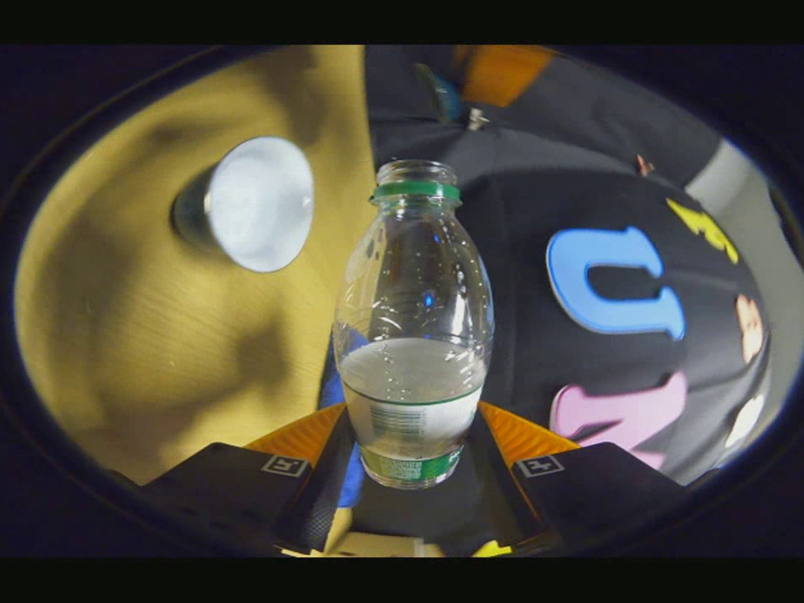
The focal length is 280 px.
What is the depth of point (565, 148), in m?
0.582
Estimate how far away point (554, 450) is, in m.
0.087
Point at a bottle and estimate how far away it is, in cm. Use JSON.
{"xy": [412, 329], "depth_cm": 9.1}
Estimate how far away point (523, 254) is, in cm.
62.3
